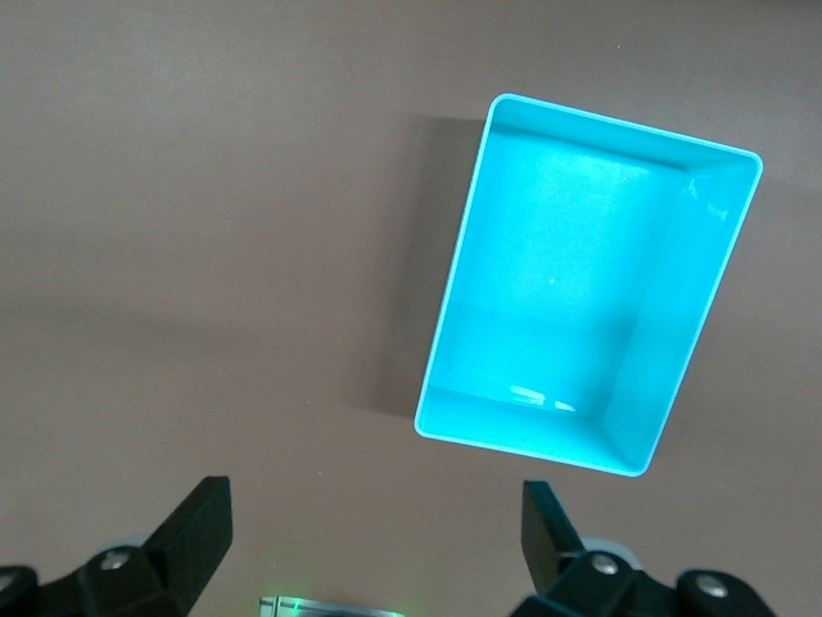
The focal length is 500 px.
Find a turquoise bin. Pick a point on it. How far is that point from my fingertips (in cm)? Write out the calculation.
Where the fingertips would meet: pixel (381, 491), depth: about 16.4 cm
Turquoise bin: pixel (692, 323), depth: about 45.8 cm
Ahead = object depth - fingertip depth = 45.8 - 16.4 = 29.4 cm
Right of the fingertips: about 26.9 cm
Down from the fingertips: about -4.8 cm
Distance = sqrt(ahead^2 + right^2 + down^2) = sqrt(29.4^2 + 26.9^2 + (-4.8)^2) = 40.1 cm
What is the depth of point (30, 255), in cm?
54.7
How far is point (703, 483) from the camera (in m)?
0.617
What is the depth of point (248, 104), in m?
0.508
